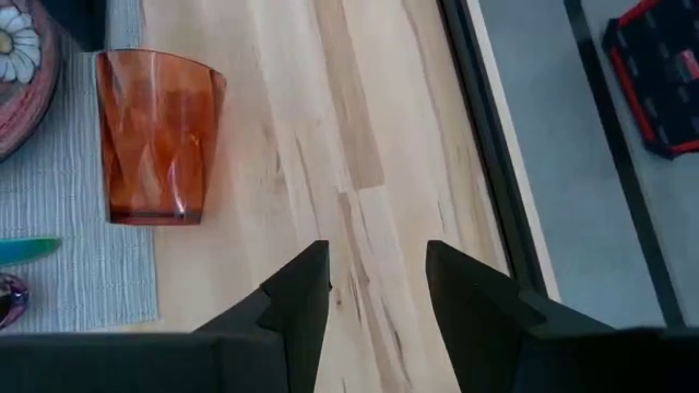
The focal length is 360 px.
Prompt: Need the farther of the grey placemat seen at (76, 273) and the orange tumbler seen at (156, 137) from the camera.
Response: grey placemat

Prompt: How long does the orange tumbler seen at (156, 137) measure from end to end? (Unit: centimeters) Digits only.
Response: 11.4

